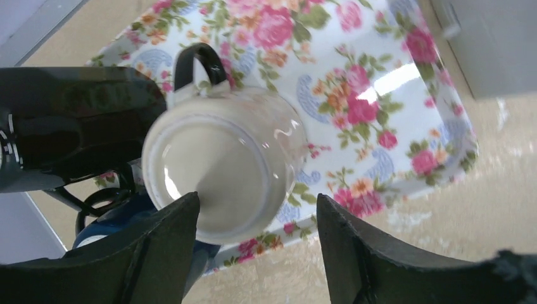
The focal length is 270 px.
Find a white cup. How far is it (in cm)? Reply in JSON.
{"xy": [226, 145], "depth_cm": 13.3}
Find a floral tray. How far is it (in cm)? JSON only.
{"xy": [342, 53], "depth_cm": 19.2}
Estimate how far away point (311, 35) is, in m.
0.193
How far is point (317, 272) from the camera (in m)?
0.245
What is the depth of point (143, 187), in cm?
25.4
